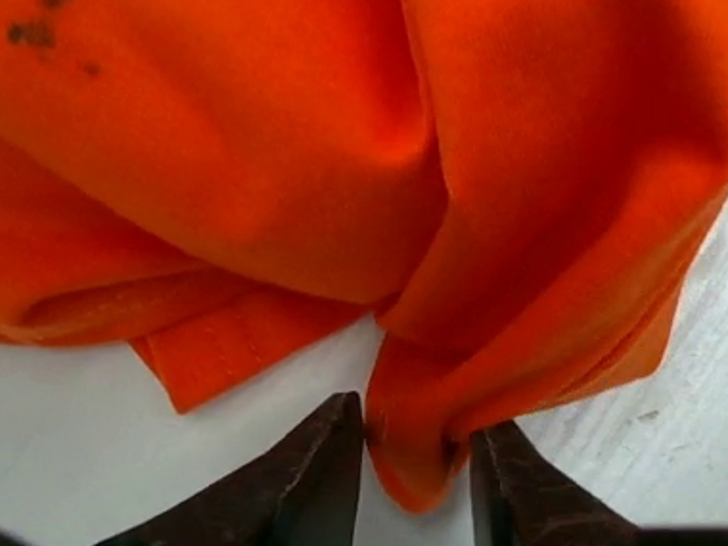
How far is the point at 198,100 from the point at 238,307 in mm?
63

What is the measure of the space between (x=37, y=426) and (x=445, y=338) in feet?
0.29

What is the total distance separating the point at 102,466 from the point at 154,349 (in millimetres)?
28

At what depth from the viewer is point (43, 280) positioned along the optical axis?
134mm

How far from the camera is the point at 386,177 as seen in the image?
94 mm

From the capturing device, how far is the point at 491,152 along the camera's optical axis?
0.09m

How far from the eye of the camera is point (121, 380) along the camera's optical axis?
16.0 cm

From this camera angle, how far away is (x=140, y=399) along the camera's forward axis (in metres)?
0.16

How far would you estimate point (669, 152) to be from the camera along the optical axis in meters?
0.09

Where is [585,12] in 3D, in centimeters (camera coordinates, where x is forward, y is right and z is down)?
(7.7, 2.3, -2.7)

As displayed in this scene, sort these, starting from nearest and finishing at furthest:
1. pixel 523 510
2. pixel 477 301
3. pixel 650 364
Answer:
1. pixel 523 510
2. pixel 477 301
3. pixel 650 364

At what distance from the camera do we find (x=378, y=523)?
15.7 centimetres

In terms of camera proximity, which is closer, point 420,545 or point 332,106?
point 332,106

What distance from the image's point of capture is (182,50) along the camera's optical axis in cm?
9.9

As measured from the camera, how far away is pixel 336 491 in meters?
0.12

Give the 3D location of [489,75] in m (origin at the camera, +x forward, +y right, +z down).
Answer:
(0.082, 0.014, -0.021)

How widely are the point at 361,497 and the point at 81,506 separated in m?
0.06

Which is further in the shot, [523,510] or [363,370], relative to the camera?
[363,370]

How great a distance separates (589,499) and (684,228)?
0.117 feet

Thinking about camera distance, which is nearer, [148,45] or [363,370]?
[148,45]

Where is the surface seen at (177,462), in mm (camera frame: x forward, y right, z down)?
(159, -39, 40)

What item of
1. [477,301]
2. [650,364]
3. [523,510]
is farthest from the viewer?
[650,364]
